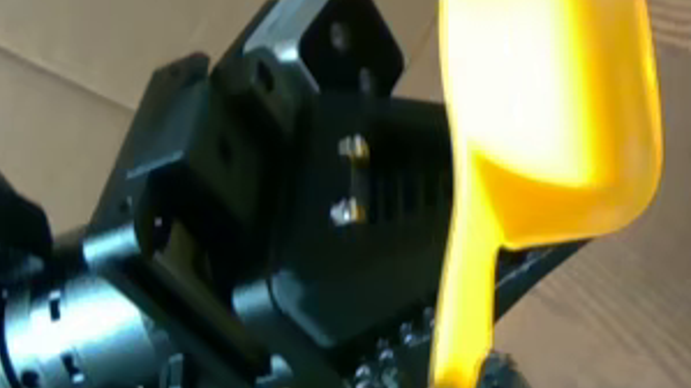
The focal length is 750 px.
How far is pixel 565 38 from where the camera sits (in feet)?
0.35

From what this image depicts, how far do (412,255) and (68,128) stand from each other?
68.5 centimetres

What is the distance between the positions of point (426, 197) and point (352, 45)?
0.249ft

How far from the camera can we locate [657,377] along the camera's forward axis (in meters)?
0.39

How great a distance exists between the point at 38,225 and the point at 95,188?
614 mm

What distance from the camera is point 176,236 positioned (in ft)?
0.50

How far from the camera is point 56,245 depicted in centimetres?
19.9

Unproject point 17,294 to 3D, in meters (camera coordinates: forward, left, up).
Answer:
(0.193, 0.079, -0.024)

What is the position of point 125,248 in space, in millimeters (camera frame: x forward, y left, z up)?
(142, 39, -10)

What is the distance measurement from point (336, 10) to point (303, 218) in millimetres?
89

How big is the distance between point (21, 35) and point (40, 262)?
0.60 metres

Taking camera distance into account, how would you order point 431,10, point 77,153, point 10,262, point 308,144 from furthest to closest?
point 431,10 → point 77,153 → point 10,262 → point 308,144

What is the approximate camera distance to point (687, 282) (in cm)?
39.7

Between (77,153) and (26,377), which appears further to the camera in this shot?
(77,153)

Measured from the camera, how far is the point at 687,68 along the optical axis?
18.26 inches

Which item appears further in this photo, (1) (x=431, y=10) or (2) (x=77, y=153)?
(1) (x=431, y=10)

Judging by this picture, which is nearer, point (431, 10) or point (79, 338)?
point (79, 338)

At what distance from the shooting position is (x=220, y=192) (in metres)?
0.16

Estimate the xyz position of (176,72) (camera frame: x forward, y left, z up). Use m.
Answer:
(0.181, 0.039, 0.029)

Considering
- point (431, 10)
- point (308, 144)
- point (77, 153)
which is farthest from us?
point (431, 10)

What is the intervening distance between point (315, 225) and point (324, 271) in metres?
0.01

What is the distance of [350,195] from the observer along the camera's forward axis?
0.16m

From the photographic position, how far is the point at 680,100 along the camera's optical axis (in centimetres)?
45.6
